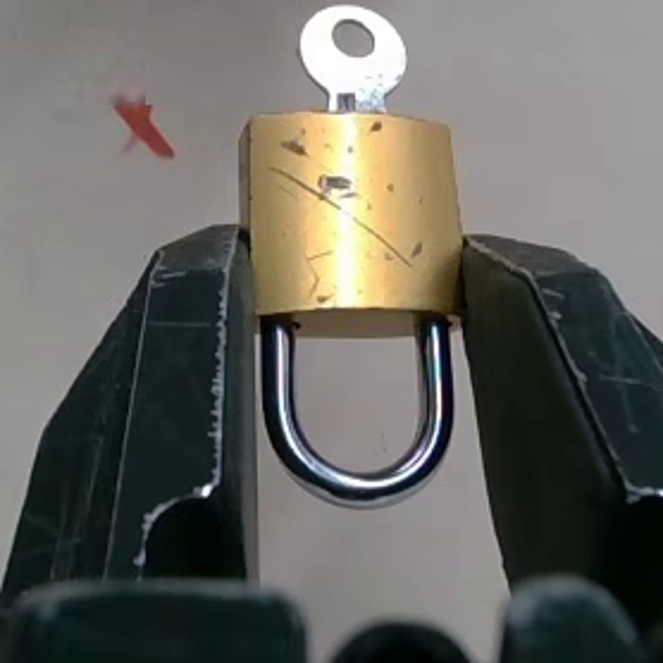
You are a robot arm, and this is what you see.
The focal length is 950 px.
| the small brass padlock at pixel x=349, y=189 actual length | 6.1 cm |
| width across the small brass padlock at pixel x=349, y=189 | 2.3 cm |
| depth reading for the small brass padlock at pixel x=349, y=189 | 10.1 cm |
